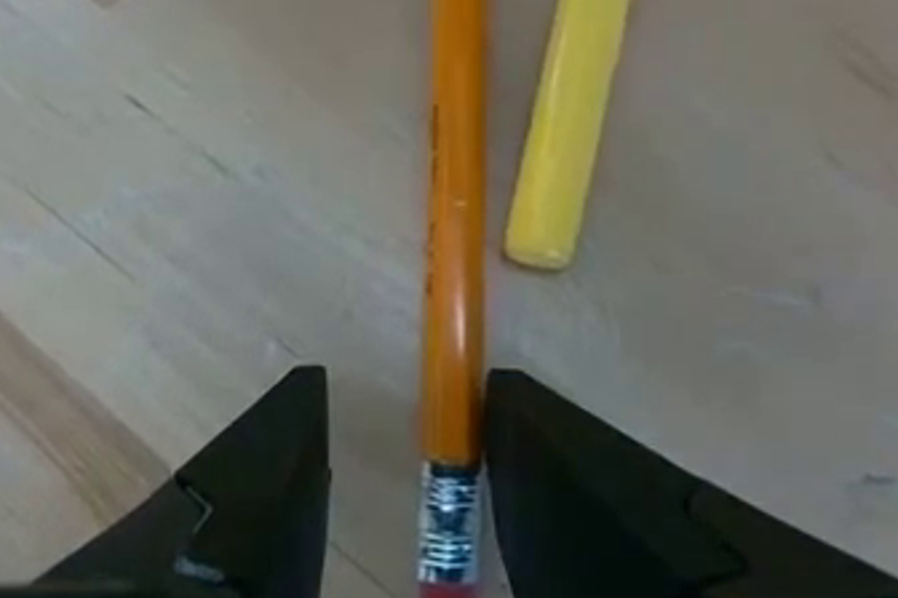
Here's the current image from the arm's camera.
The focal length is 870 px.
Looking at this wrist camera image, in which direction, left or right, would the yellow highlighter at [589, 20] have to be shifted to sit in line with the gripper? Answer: left
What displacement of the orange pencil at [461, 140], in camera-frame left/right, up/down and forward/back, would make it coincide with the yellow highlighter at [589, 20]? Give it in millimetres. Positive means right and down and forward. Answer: (18, -17, 1)
